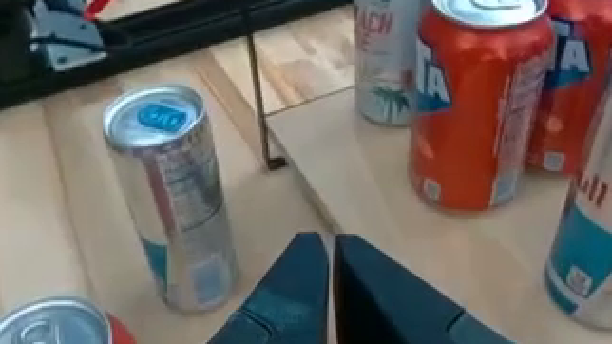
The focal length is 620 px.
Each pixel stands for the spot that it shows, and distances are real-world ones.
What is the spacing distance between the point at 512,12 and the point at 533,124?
8.7 cm

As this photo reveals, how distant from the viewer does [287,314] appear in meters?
0.074

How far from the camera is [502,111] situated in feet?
1.005

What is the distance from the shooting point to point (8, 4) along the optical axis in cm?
50.4

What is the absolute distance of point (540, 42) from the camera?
29.0 cm

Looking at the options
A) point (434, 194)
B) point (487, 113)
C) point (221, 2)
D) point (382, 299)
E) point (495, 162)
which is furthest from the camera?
point (221, 2)

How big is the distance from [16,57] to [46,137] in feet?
0.273

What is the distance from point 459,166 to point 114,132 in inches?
7.06

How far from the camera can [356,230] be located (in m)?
0.359

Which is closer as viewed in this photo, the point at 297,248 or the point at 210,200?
the point at 297,248

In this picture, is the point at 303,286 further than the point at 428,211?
No

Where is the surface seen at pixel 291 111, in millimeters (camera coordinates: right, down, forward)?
(-11, -44, 447)

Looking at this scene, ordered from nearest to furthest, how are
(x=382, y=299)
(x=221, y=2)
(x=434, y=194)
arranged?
(x=382, y=299)
(x=434, y=194)
(x=221, y=2)

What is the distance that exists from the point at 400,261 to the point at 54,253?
0.238 meters

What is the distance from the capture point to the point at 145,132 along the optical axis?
0.296 metres

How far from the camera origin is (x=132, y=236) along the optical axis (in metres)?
0.426

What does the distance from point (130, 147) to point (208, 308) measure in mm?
127

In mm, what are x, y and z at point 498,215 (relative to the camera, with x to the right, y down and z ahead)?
(110, 25, 357)

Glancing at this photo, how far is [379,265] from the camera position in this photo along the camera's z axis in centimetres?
9.1

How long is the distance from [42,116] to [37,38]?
7.7 cm

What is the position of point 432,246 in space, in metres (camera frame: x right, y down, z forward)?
(0.070, 0.041, 0.346)

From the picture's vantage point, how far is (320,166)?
40.2 centimetres

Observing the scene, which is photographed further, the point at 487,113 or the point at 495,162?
the point at 495,162
